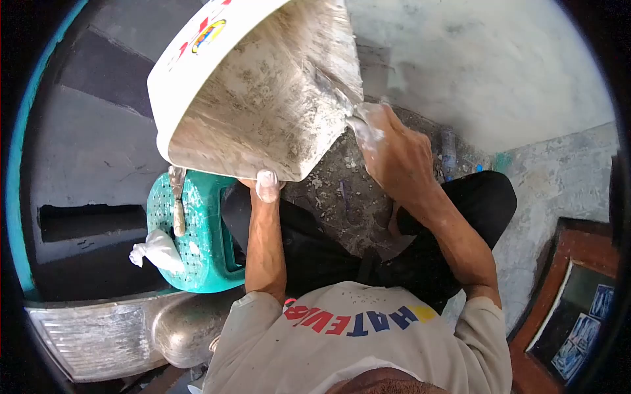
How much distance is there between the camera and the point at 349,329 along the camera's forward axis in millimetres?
251

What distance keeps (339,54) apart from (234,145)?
5.93 inches

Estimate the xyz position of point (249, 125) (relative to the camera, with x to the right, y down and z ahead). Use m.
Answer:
(-0.113, -0.128, 0.311)

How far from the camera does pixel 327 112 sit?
29.9 centimetres

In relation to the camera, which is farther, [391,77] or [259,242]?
[391,77]

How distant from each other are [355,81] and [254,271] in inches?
13.88

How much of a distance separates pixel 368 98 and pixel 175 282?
3.170ft

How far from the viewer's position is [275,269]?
14.18 inches

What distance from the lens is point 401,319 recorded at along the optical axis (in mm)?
248

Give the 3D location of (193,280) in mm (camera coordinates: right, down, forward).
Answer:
(-298, 191, 395)

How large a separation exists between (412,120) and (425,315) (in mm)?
771

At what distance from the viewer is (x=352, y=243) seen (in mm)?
801

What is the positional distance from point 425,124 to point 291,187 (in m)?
0.646

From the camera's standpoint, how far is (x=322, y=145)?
12.02 inches

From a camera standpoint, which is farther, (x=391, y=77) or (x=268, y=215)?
(x=391, y=77)

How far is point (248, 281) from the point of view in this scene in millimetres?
358

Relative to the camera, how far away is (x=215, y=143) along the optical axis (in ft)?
0.534

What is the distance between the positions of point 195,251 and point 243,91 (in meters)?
0.350

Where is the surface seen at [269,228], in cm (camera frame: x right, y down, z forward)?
(-8.1, 4.5, 33.2)

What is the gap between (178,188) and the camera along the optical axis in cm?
38.8
